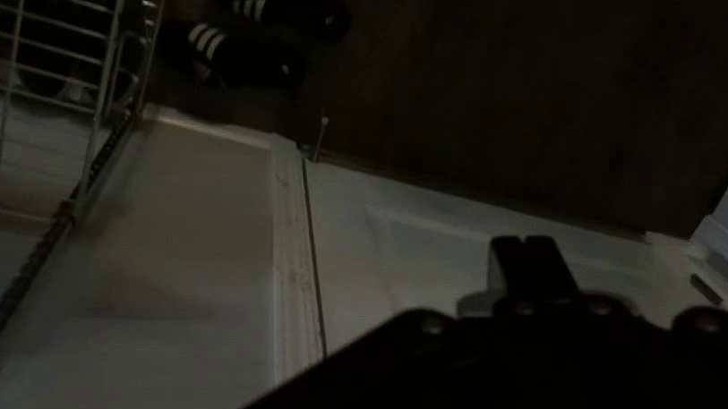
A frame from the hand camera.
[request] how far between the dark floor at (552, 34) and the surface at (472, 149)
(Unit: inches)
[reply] 12.2 inches
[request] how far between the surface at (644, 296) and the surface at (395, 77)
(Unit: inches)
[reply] 27.4 inches
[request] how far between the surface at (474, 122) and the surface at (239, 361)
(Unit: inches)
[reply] 36.4 inches
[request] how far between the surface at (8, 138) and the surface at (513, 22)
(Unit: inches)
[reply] 38.8 inches
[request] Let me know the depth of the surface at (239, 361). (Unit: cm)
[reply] 74.7 centimeters
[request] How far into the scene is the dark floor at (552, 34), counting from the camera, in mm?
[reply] 1438 millimeters
